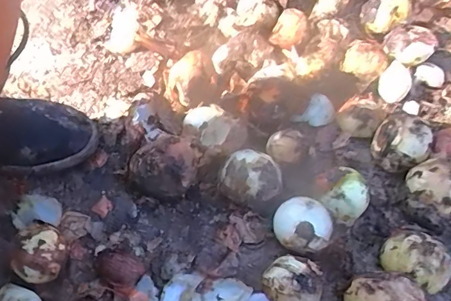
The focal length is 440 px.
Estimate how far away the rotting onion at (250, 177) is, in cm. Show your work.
Edges: (218, 177), (282, 177)
Actual span ≈ 7.2 cm
Apparent span = 282 - 218 = 64 px
Depth = focal length · actual span / apparent span = 440 · 7.2 / 64 = 49.5 cm
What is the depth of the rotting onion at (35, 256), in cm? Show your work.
Edges: (38, 221), (38, 284)
Actual span ≈ 6.2 cm
Apparent span = 284 - 221 = 63 px
Depth = focal length · actual span / apparent span = 440 · 6.2 / 63 = 43.3 cm
